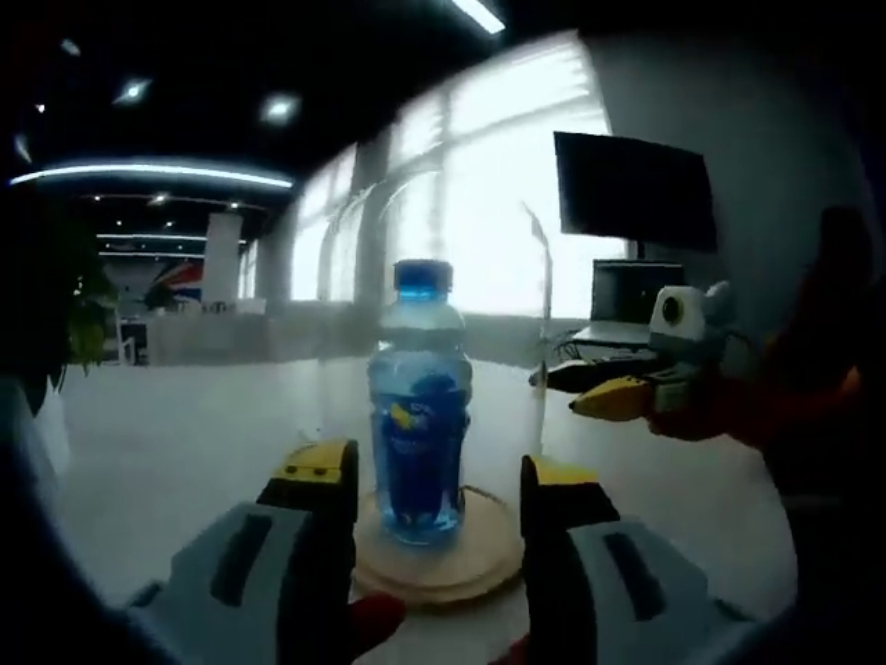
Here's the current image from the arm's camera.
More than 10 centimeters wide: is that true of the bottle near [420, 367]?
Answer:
no
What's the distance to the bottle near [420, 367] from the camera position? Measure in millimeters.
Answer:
Estimated at 170 millimeters.
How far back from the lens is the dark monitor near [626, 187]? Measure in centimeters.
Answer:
77.5 centimeters from the camera.
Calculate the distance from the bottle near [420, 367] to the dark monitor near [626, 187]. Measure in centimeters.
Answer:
Roughly 97.7 centimeters.
